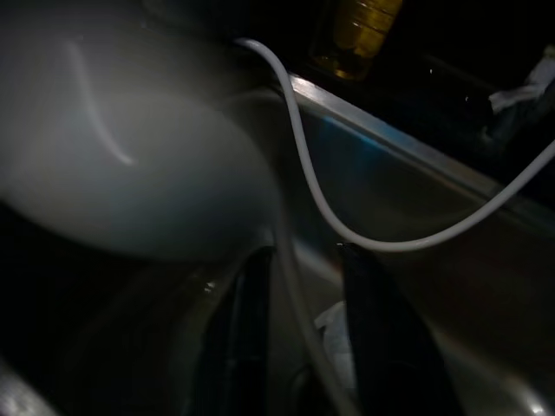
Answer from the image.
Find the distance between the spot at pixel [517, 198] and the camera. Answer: Estimated at 348 mm.
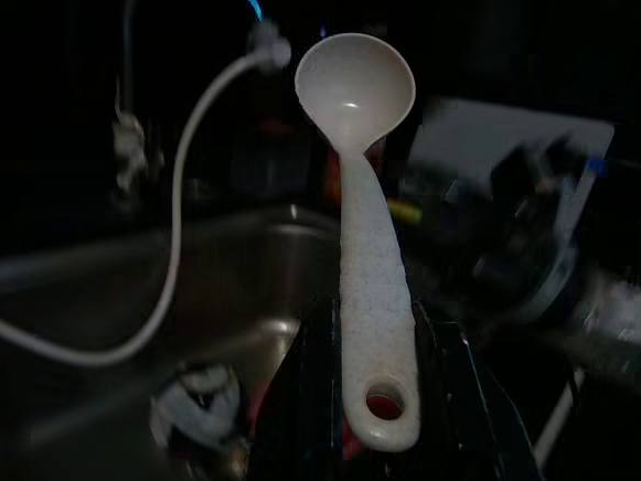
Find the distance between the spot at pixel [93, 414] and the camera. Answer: Estimated at 522 mm.
